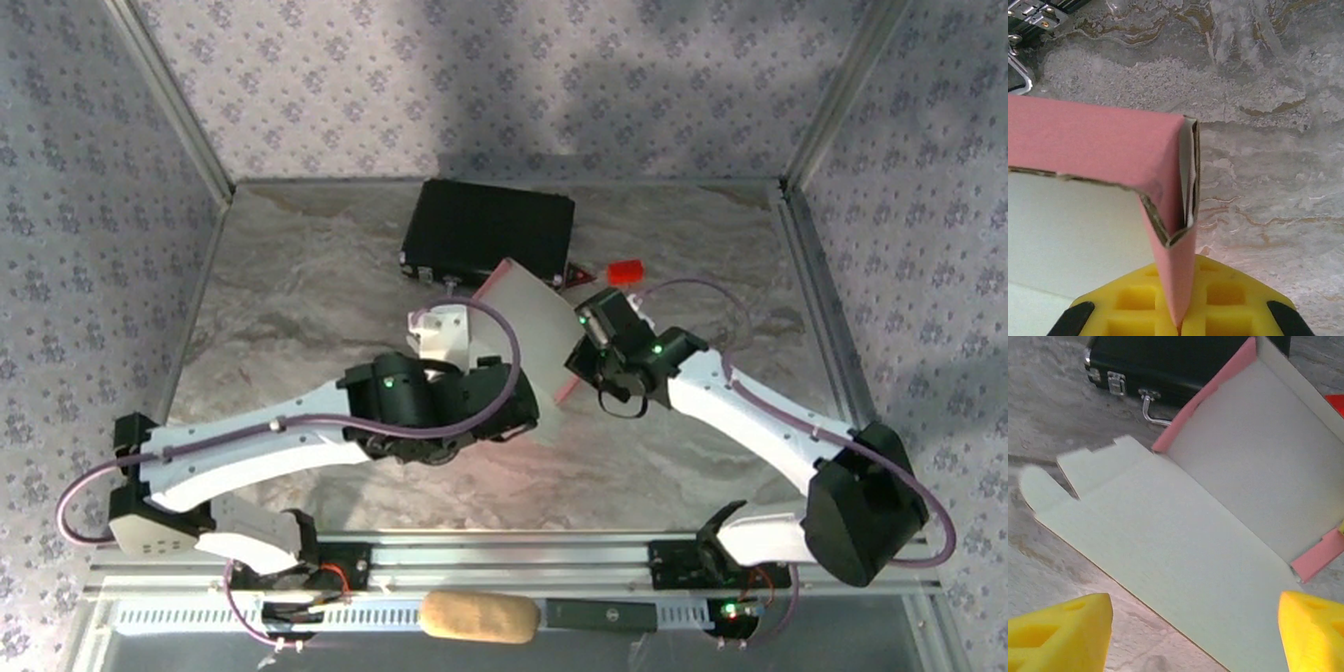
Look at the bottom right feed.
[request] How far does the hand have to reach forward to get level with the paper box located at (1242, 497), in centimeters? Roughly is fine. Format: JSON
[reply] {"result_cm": 19}
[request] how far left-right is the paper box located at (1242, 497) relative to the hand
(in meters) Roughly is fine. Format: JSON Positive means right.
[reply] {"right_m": 0.05}
